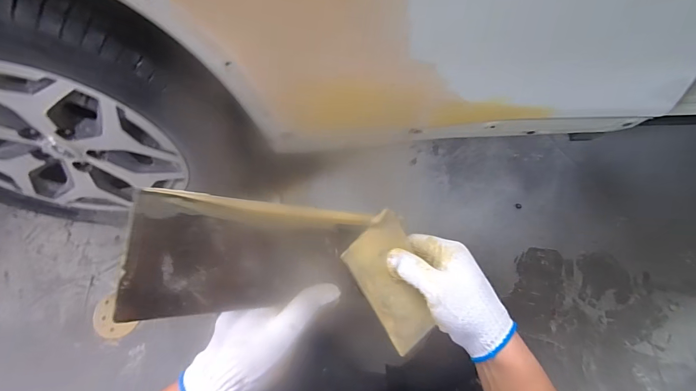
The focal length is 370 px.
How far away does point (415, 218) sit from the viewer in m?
1.075

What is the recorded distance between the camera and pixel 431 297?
0.351 metres

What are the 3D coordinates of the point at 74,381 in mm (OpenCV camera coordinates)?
(-636, 431, 849)

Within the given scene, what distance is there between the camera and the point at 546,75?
0.734 metres

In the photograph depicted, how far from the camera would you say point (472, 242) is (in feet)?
3.292

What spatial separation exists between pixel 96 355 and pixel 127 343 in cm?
7.6

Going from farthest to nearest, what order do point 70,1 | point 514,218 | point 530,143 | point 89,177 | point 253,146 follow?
point 530,143, point 514,218, point 89,177, point 253,146, point 70,1

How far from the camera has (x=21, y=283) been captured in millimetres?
965

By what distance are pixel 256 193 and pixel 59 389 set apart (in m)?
0.650

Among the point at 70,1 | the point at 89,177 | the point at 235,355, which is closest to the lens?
the point at 235,355

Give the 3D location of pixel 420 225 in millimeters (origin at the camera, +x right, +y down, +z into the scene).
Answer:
(210, 87, 1069)

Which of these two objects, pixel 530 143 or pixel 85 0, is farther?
pixel 530 143

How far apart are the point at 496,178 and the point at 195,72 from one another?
860 mm

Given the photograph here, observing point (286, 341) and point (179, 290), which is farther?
point (286, 341)

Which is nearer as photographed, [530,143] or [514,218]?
[514,218]

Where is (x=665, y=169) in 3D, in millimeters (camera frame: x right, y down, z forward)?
(1053, -86, 1213)

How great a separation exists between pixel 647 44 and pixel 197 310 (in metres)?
0.754

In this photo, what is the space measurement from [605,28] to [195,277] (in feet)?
2.478

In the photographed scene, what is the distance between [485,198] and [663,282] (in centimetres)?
48.2

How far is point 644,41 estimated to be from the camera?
0.596m

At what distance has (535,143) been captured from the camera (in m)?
1.120

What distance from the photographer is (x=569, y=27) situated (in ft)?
2.215

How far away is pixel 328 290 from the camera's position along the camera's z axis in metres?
0.328
